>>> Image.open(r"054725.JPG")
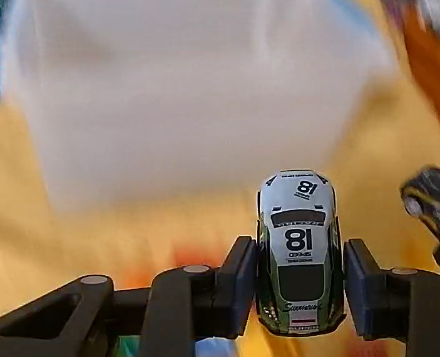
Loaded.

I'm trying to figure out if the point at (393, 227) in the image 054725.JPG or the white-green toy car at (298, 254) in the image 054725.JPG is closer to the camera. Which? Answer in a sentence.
Of the point at (393, 227) in the image 054725.JPG and the white-green toy car at (298, 254) in the image 054725.JPG, the camera is closer to the white-green toy car at (298, 254) in the image 054725.JPG.

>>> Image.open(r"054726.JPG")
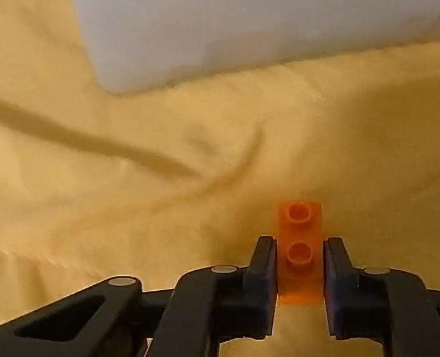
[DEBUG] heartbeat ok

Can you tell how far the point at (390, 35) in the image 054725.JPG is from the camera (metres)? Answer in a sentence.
In camera coordinates, the point at (390, 35) in the image 054725.JPG has a depth of 0.54 m.

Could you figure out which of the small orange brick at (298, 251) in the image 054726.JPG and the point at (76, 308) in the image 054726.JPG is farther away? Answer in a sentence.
Measured from the camera, the farther of the small orange brick at (298, 251) in the image 054726.JPG and the point at (76, 308) in the image 054726.JPG is the small orange brick at (298, 251) in the image 054726.JPG.

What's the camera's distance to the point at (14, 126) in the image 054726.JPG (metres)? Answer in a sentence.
The point at (14, 126) in the image 054726.JPG sits 0.20 m from the camera.

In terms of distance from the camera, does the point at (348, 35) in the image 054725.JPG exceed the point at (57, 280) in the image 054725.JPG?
Yes

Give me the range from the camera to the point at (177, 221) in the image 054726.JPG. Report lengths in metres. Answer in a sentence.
Measured from the camera, the point at (177, 221) in the image 054726.JPG is 0.18 m away.

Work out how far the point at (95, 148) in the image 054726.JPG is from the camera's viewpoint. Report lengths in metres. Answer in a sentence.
The range from the camera to the point at (95, 148) in the image 054726.JPG is 0.20 m.

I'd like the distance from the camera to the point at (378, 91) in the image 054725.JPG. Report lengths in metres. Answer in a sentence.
The range from the camera to the point at (378, 91) in the image 054725.JPG is 0.51 m.

